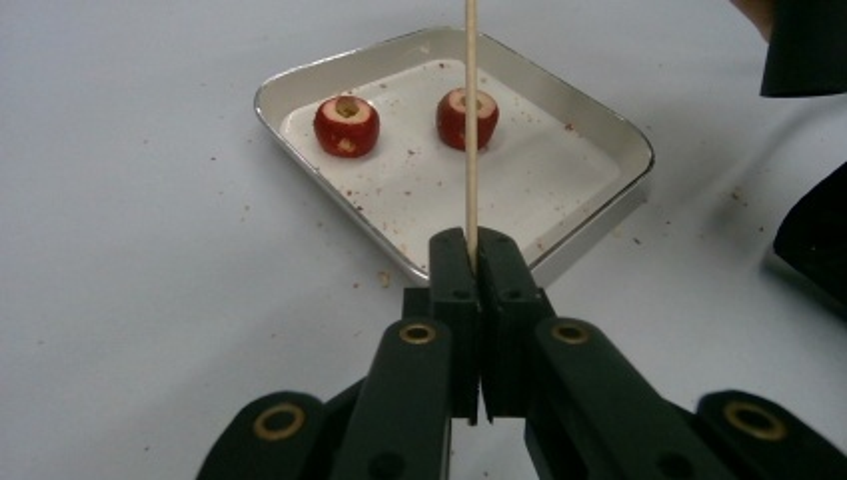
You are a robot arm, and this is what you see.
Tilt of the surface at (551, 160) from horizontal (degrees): 1 degree
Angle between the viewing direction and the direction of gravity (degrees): 40 degrees
